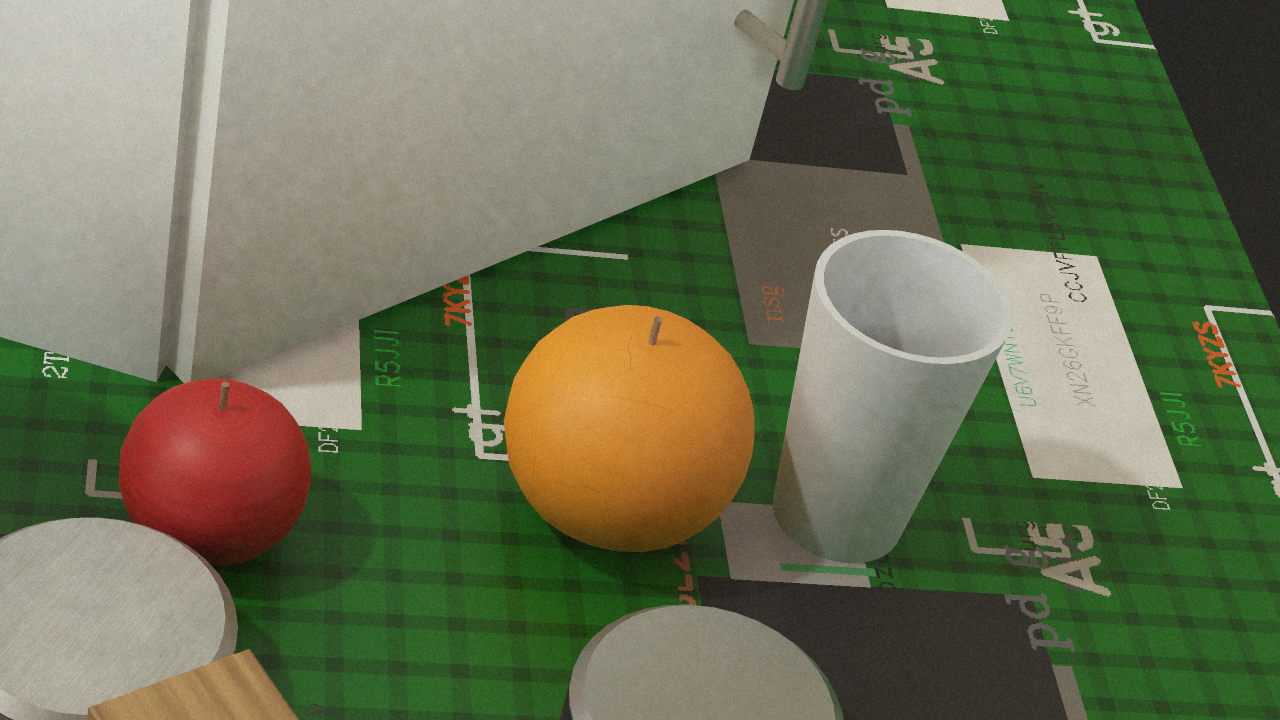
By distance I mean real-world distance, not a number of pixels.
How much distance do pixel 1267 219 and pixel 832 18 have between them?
1183 mm

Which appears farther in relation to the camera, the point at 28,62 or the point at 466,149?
the point at 466,149

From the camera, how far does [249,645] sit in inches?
30.11

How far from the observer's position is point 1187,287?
1.003 metres

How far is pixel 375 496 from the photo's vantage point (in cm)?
82.4

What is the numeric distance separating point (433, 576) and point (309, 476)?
0.056 meters

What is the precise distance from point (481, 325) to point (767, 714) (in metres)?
0.223

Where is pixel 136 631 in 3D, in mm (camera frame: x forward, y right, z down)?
(715, -146, 79)

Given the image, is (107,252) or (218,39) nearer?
(218,39)

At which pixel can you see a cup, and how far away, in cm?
[879,394], 78.3 cm

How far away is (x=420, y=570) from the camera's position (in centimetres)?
80.3

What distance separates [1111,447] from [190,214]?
13.88 inches

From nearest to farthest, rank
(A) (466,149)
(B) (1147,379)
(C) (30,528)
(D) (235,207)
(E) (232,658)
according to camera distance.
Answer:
(E) (232,658)
(C) (30,528)
(D) (235,207)
(A) (466,149)
(B) (1147,379)

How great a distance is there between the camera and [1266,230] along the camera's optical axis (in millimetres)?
2174

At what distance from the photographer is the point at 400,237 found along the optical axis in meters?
0.871

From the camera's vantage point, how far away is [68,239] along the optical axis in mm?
812

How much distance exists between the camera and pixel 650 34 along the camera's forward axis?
0.901 m

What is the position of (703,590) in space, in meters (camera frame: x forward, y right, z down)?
(0.821, 0.021, 0.077)
